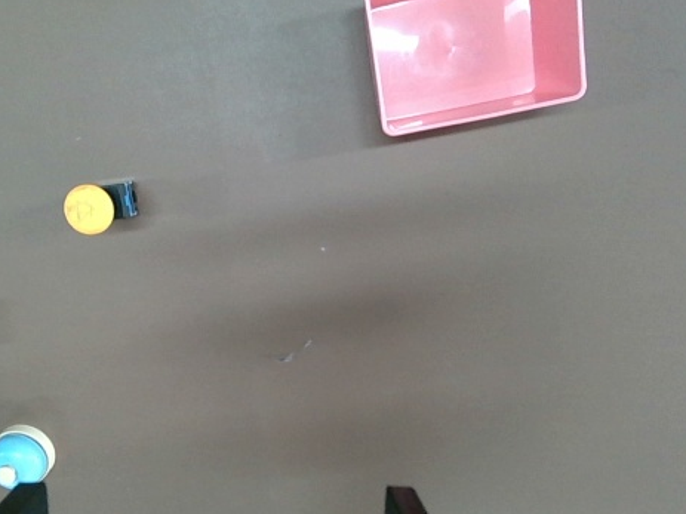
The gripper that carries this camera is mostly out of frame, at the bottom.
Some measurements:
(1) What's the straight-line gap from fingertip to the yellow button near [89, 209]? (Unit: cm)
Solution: 33.3
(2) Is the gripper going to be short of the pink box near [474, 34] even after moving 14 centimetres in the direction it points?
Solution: yes
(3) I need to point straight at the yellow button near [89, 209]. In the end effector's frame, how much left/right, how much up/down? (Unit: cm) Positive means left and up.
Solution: (+11.9, +9.1)
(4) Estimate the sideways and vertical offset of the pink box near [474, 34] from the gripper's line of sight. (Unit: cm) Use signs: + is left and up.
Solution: (-18.8, +23.3)
